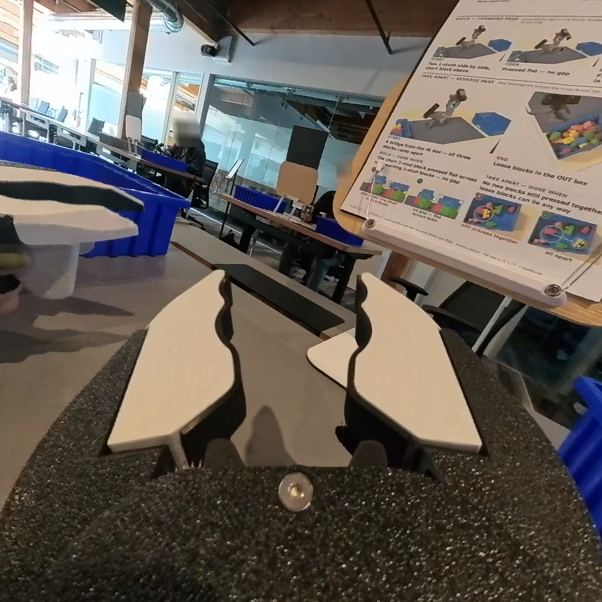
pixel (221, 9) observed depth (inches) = 179.0
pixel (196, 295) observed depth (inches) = 4.1
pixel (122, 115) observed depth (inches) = 174.4
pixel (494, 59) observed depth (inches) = 13.4
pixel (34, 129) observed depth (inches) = 172.8
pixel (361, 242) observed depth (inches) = 82.4
